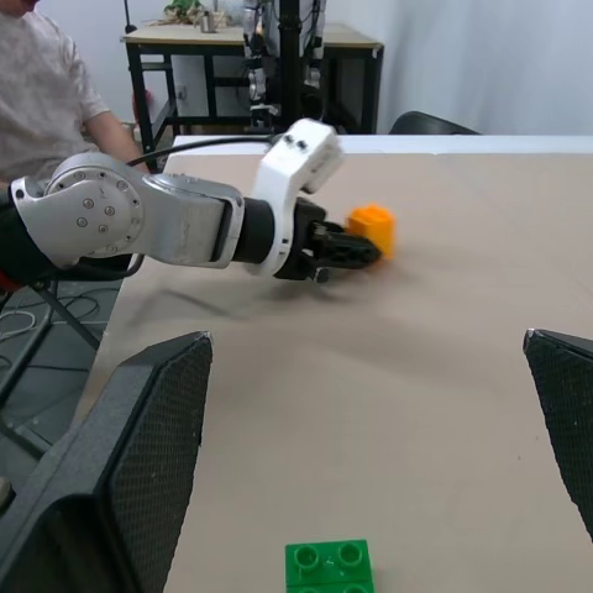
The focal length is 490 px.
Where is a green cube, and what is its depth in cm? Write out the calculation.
Location: (330, 566)
Edge pixels: (285, 565), (371, 565)
Size in the image = 371 - 285 = 86 px
Actual size ~ 3.0 cm
Distance = focal length * actual size / size in the image = 490 * 3.0 / 86 = 17.1 cm
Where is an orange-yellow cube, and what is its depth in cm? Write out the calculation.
Location: (371, 229)
Edge pixels: (352, 210), (394, 238)
Size in the image = sqrt((394 - 352)**2 + (238 - 210)**2) = 50 px
Actual size ~ 4.4 cm
Distance = focal length * actual size / size in the image = 490 * 4.4 / 50 = 43.1 cm
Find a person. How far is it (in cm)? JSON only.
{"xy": [9, 85], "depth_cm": 98.1}
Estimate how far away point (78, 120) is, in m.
1.135
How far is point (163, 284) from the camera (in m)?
0.391
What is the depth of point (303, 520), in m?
0.219
